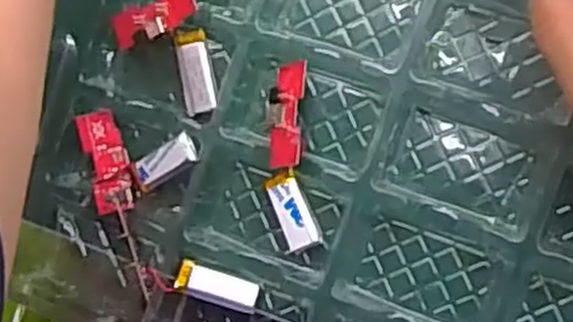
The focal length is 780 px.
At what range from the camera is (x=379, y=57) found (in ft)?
1.05

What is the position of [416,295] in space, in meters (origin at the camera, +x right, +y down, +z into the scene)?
(0.052, 0.054, 0.311)

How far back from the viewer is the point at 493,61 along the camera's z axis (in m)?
0.31

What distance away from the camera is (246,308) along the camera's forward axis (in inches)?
12.61

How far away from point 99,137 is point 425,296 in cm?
15.5

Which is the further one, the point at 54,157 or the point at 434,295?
the point at 54,157

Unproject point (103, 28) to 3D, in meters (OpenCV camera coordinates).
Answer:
(-0.079, -0.057, 0.341)

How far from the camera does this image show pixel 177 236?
321 mm

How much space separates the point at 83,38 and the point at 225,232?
0.336ft

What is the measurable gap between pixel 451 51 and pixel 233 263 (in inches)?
4.90

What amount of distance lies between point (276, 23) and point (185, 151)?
0.220ft

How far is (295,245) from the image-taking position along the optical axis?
0.32 meters

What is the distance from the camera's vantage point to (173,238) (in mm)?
321

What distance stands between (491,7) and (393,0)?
39 mm

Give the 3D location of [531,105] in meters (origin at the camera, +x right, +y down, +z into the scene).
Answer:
(0.097, -0.022, 0.307)

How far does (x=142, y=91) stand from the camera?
349mm

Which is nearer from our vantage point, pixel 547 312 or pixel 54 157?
pixel 547 312

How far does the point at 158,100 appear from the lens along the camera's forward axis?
33.6 centimetres

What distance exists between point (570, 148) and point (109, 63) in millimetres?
197

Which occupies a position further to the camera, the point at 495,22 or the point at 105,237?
the point at 105,237

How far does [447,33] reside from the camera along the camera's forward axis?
314 mm
